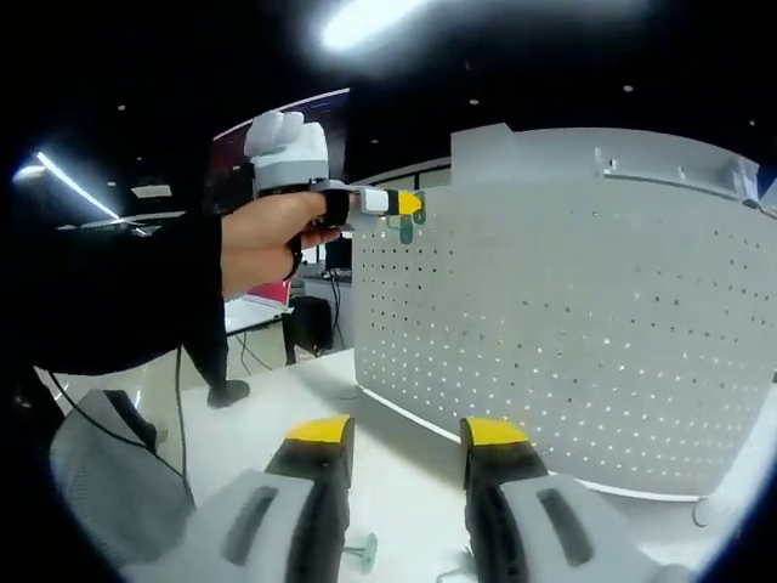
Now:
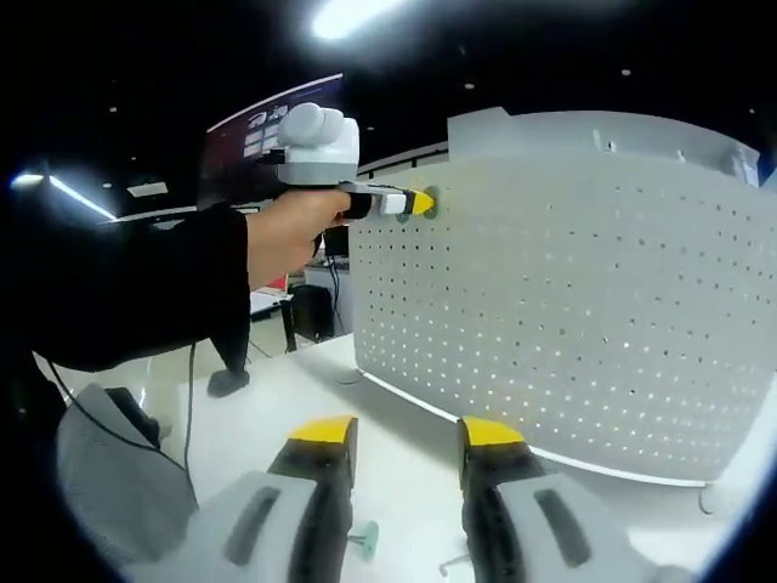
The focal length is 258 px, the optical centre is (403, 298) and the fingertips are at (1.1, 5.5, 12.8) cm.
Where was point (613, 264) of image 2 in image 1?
[609, 287]
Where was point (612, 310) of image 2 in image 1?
[608, 334]
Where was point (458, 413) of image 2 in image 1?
[458, 421]
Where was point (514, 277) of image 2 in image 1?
[512, 299]
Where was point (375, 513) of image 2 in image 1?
[374, 528]
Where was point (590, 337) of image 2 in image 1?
[587, 360]
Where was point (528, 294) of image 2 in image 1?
[527, 318]
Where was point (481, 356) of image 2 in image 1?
[480, 377]
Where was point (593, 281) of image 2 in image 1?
[590, 304]
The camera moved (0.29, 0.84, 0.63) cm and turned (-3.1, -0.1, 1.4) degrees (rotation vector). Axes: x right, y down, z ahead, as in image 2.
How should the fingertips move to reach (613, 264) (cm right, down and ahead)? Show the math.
Same point in image 1: (609, 287)
Lens distortion: too large to triangulate
Depth by eye ≈ 18.7 cm
Right of the camera ≈ 20.4 cm
Down from the camera ≈ -3.3 cm
Offset = (right, down, depth) − fingertips = (20.4, -3.3, 18.7) − (1.1, 5.5, 12.8) = (19.3, -8.8, 5.9) cm
Between the fingers? no
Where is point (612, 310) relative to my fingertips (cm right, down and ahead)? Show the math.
Same point in image 1: (608, 334)
Lens distortion: too large to triangulate
Depth by eye ≈ 19.4 cm
Right of the camera ≈ 20.8 cm
Down from the camera ≈ 1.2 cm
Offset = (right, down, depth) − fingertips = (20.8, 1.2, 19.4) − (1.1, 5.5, 12.8) = (19.7, -4.3, 6.6) cm
Between the fingers? no
